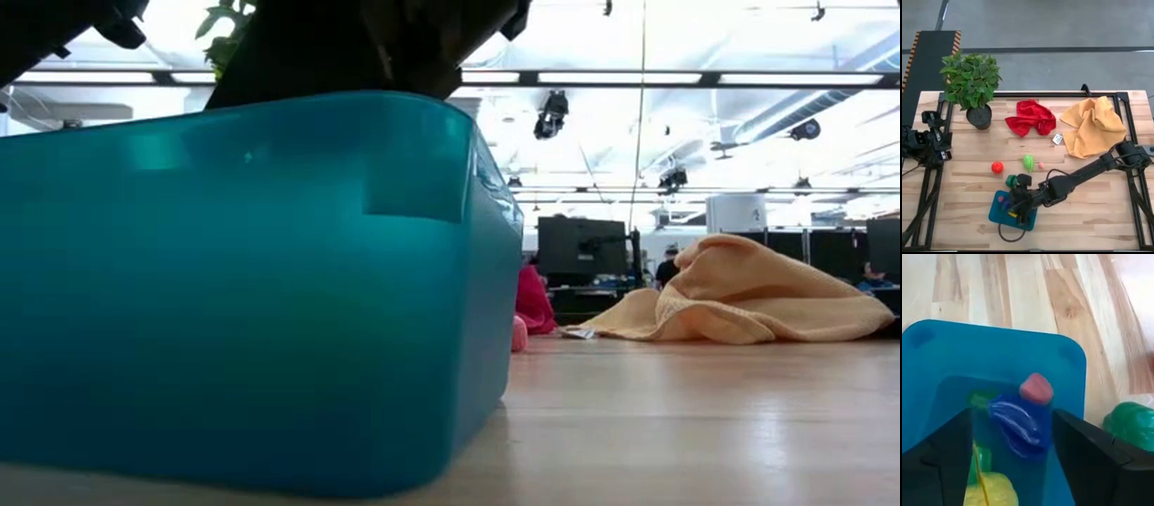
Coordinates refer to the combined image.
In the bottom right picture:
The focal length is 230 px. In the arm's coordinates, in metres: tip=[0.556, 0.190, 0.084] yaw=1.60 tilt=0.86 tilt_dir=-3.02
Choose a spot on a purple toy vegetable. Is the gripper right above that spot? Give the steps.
Purple toy vegetable: at (1016, 425)
Spot straight below the gripper: (1020, 448)
Error right in the image ≈ -0.002 m
Error up in the image ≈ 0.015 m
Image right, in the arm's axes = (cos(yaw), sin(yaw)) = (cos(1.60), sin(1.60)) = (-0.029, 1.000)
Image up, in the arm's axes = (-sin(yaw), cos(yaw)) = (-1.000, -0.029)
Move = error right * image right + error up * image up = -0.002 * (-0.029, 1.000) + 0.015 * (-1.000, -0.029) = (-0.015, -0.002) m
Target = tip + move = (0.556, 0.190) + (-0.015, -0.002) = (0.541, 0.188) m
Distance to move = sqrt((-0.015)^2 + (-0.002)^2) = 0.015 m
Lined up (within 0.02 m)? 0.015 < 0.02, so yes
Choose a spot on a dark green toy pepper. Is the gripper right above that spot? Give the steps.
Dark green toy pepper: at (1143, 428)
Spot straight below the gripper: (1020, 448)
Error right in the image ≈ 0.081 m
Error up in the image ≈ 0.007 m
Image right, in the arm's axes = (cos(yaw), sin(yaw)) = (cos(1.60), sin(1.60)) = (-0.029, 1.000)
Image up, in the arm's axes = (-sin(yaw), cos(yaw)) = (-1.000, -0.029)
Move = error right * image right + error up * image up = 0.081 * (-0.029, 1.000) + 0.007 * (-1.000, -0.029) = (-0.009, 0.081) m
Target = tip + move = (0.556, 0.190) + (-0.009, 0.081) = (0.547, 0.271) m
Distance to move = sqrt((-0.009)^2 + 0.081^2) = 0.081 m
Lined up (within 0.02 m)? 0.081 >= 0.02, so no
